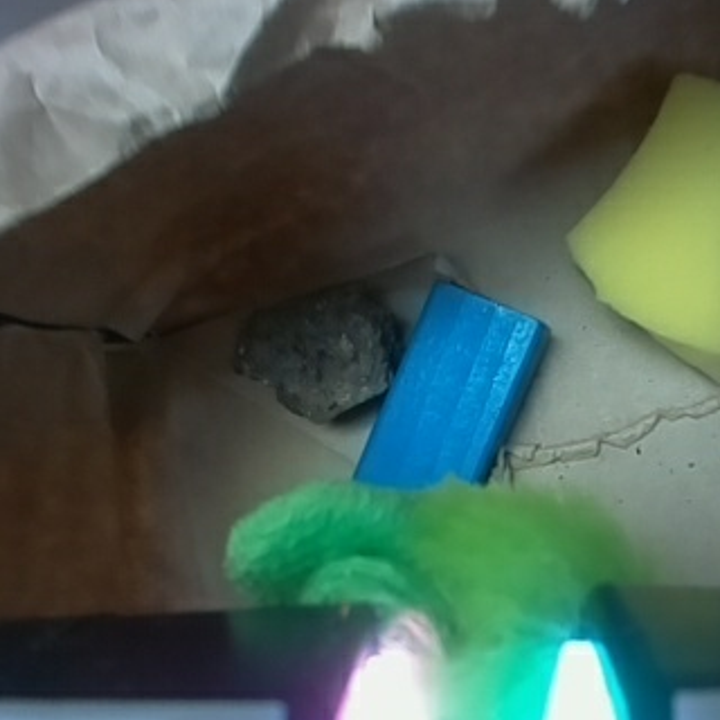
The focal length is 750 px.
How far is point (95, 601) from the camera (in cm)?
17.6
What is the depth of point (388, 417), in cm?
17.6
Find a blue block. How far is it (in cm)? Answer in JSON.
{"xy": [473, 356], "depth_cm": 17.2}
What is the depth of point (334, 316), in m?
0.174
